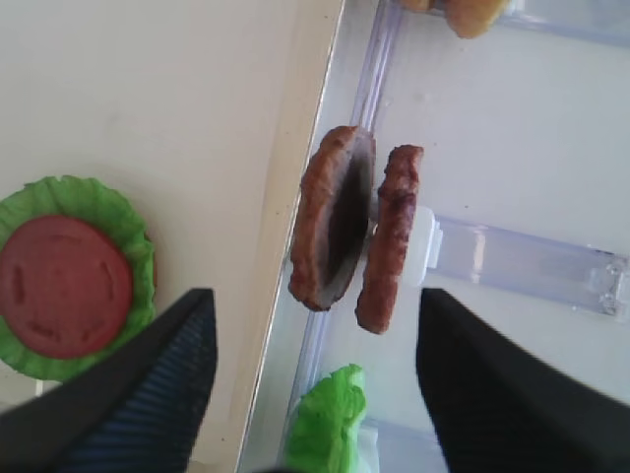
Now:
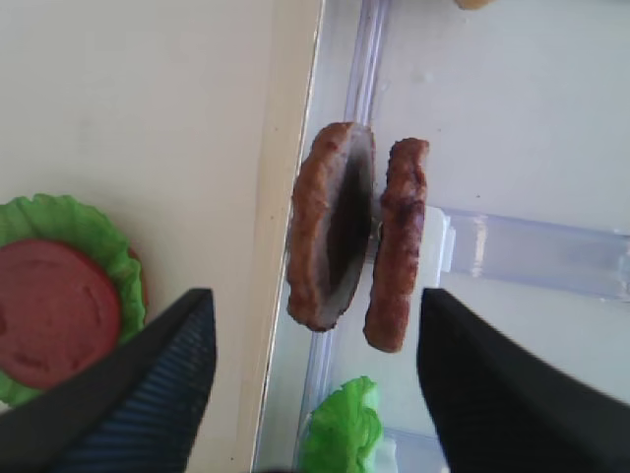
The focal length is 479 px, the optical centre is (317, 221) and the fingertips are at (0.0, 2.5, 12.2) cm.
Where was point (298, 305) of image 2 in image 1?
[299, 283]
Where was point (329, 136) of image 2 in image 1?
[336, 136]
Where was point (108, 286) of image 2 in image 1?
[123, 263]
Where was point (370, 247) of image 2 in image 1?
[365, 248]
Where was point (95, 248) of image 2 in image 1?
[114, 228]
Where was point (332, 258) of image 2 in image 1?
[331, 244]
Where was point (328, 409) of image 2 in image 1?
[317, 394]
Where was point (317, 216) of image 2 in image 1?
[321, 202]
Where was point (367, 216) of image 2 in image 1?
[364, 216]
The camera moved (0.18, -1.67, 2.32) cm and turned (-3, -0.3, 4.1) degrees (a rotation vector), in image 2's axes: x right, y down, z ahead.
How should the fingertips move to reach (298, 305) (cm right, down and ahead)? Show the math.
In image 1: (299, 283)
Lens distortion: small
Without the rotation = (299, 283) rotated by (3, 0.3, -4.1) degrees = (305, 259)
Disparity in y = 259 - 305 = -46 px
Pixels from centre = 259 - 221 = 38 px
Depth = (focal length × move down - pixels from centre × move ahead) / disparity = (479 × (-1.67) - 38 × 2.32) / (-46) = (-799.93 - 88.16) / (-46) = -888.09 / (-46) = 19.3 cm
Right of the camera = (x - centre x) × depth / focal length = (298 - 317) × 19.3 / 479 = -0.8 cm
Down from the camera = (y - centre y) × depth / focal length = (305 - 221) × 19.3 / 479 = 3.4 cm
From the fingertips = (right, down, depth) - fingertips = (-0.8, 3.4, 19.3) - (0.0, 2.5, 12.2) = (-0.8, 0.9, 7.1) cm
Between the fingers? no
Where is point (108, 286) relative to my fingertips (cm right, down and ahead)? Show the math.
In image 1: (123, 263)
Lens distortion: small
Without the rotation = (123, 263) rotated by (3, 0.3, -4.1) degrees = (129, 251)
Disparity in y = 251 - 286 = -35 px
Pixels from centre = 251 - 221 = 30 px
Depth = (focal length × move down - pixels from centre × move ahead) / disparity = (479 × (-1.67) - 30 × 2.32) / (-35) = (-799.93 - 69.6) / (-35) = -869.53 / (-35) = 24.8 cm
Right of the camera = (x - centre x) × depth / focal length = (108 - 317) × 24.8 / 479 = -10.8 cm
Down from the camera = (y - centre y) × depth / focal length = (286 - 221) × 24.8 / 479 = 3.4 cm
From the fingertips = (right, down, depth) - fingertips = (-10.8, 3.4, 24.8) - (0.0, 2.5, 12.2) = (-10.8, 0.9, 12.6) cm
Between the fingers? no
